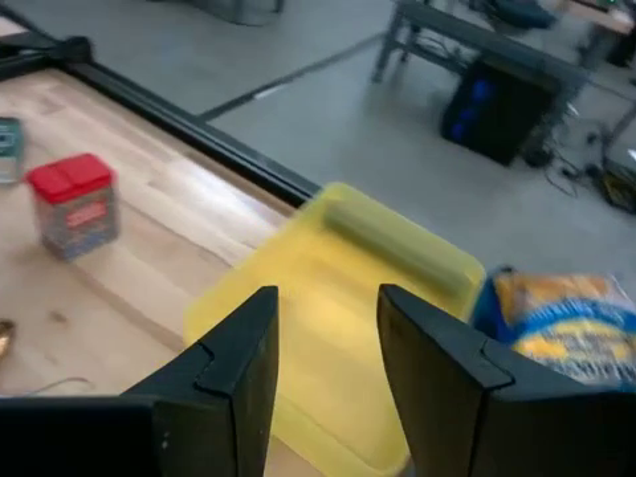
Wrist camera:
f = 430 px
Q: Seen from the wrist camera, is moving the red-lidded container at (70, 183) toward the yellow plastic tray at (347, 247) a move to the right or to the left?
A: right
Q: Is the snack packet sitting left or right of the red-lidded container at (70, 183) in the photo?
A: right
Q: To put the red-lidded container at (70, 183) at the snack packet, which way in the frame must it move? Answer with up or down.
A: down
Q: Is advancing the gripper 20 inches enough to take its fingertips past the snack packet? True or false?
A: true
